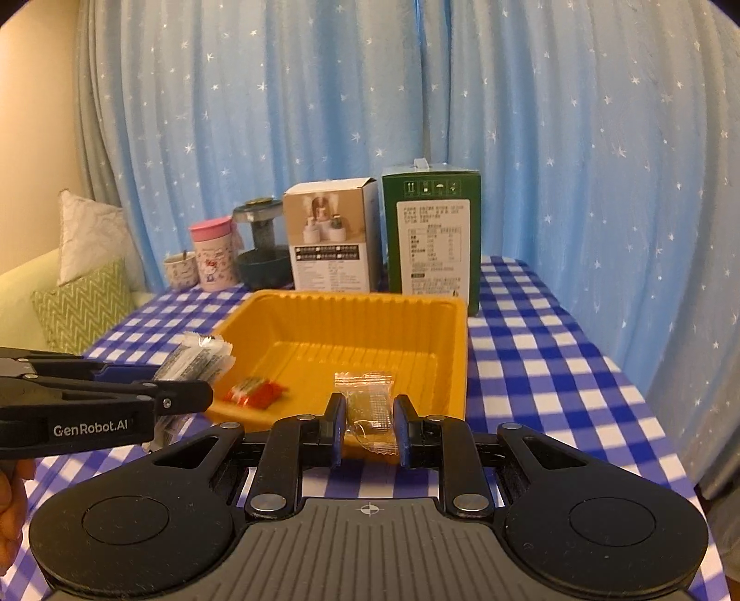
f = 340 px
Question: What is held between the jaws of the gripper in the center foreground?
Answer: A small clear plastic packet

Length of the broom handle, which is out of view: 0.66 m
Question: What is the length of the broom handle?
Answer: 0.66 m

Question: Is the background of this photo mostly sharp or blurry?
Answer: Sharp

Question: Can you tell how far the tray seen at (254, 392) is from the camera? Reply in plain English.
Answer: The tray seen at (254, 392) lies at roughly 32 centimetres from the camera.

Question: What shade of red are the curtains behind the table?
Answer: The curtains are not red; they are light blue.

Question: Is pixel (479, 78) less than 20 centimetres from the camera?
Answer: No

